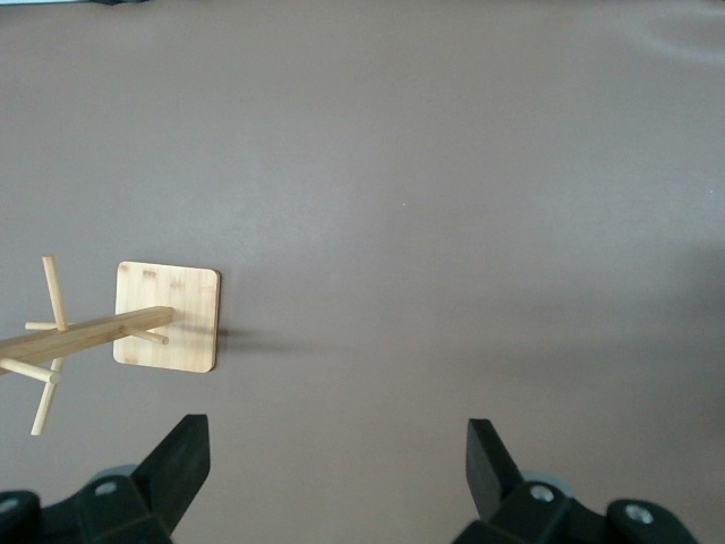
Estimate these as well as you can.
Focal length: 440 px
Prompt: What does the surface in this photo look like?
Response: It is a plain, smooth, greyish surface with a slight sheen.

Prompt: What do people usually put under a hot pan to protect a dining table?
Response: A trivet or heatproof mat

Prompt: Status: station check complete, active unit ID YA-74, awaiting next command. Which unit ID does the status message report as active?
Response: YA-74

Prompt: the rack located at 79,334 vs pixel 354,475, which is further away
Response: Pixel 354,475.

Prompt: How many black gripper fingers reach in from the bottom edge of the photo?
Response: There are two black gripper fingers.

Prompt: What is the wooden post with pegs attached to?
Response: It is attached to a flat wooden base with rounded corners.

